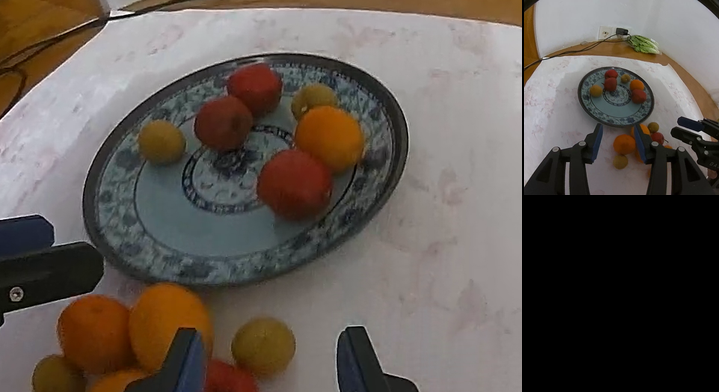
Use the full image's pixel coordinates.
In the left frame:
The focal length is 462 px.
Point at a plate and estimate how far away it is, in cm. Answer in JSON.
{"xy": [378, 169], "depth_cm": 21.7}
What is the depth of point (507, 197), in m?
0.202
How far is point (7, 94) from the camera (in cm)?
42.8
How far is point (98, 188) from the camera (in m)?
0.247
